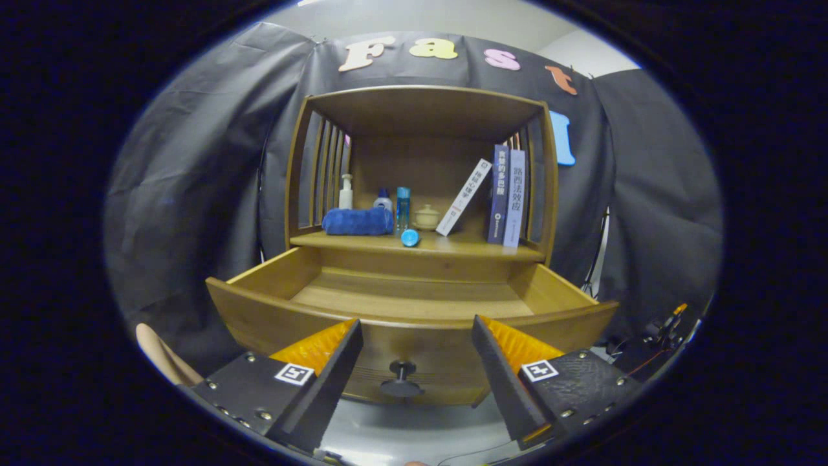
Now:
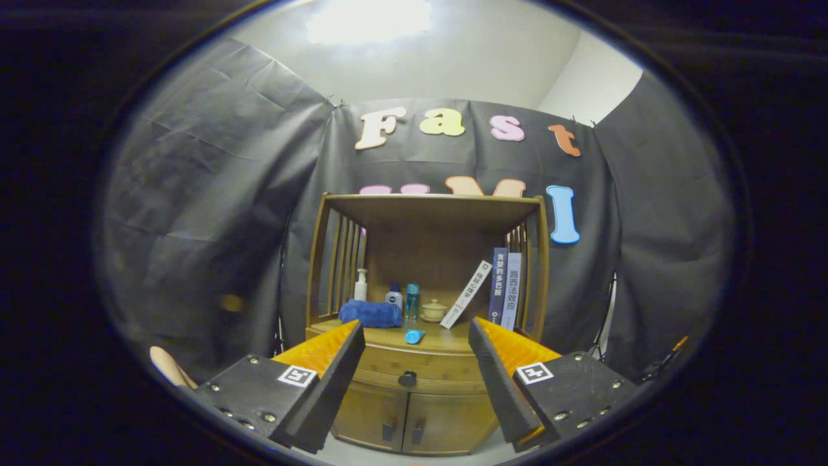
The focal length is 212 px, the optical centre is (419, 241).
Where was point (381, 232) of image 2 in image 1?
[367, 137]
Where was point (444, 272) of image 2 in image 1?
[437, 179]
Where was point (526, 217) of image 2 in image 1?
[527, 122]
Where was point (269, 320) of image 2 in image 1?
[249, 254]
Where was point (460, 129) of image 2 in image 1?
[453, 54]
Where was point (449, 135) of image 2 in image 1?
[441, 58]
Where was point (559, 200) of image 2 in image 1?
[556, 123]
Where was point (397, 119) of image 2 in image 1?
[385, 46]
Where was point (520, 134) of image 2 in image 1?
[516, 66]
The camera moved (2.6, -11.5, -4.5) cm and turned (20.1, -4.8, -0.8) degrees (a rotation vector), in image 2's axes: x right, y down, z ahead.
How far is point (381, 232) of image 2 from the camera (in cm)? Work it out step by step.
In image 1: (367, 137)
Lens distortion: too large to triangulate
Depth: about 82.1 cm
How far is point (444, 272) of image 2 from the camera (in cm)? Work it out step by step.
In image 1: (437, 179)
Lens distortion: too large to triangulate
Depth: about 75.2 cm
